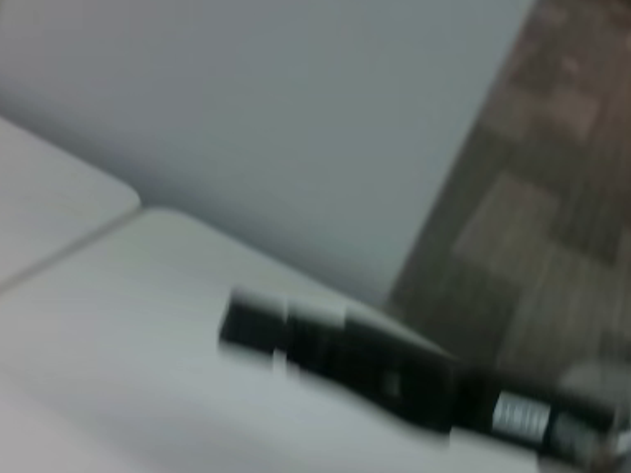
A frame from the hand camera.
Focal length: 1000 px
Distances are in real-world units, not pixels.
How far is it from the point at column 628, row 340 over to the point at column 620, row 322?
roughly 7.9 centimetres

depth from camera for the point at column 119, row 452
I'd say 51.0 centimetres.

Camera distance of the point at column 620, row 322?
The point at column 620, row 322 sits about 252.7 centimetres away.

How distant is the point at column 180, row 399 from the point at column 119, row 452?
My estimate is 6.2 centimetres.

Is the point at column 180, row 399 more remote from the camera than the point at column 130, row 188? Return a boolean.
false

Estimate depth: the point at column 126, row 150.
Close to 80.0 centimetres.

